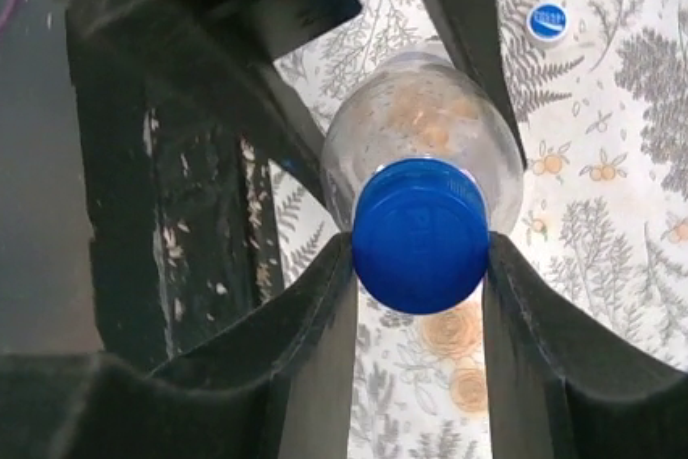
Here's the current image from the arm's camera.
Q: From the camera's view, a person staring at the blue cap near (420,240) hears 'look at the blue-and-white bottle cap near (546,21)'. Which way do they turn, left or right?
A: Right.
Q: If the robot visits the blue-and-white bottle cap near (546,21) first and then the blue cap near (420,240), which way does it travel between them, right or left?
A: Left.
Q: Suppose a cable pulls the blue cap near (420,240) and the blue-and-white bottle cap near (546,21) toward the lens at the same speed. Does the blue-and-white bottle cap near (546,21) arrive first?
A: No.
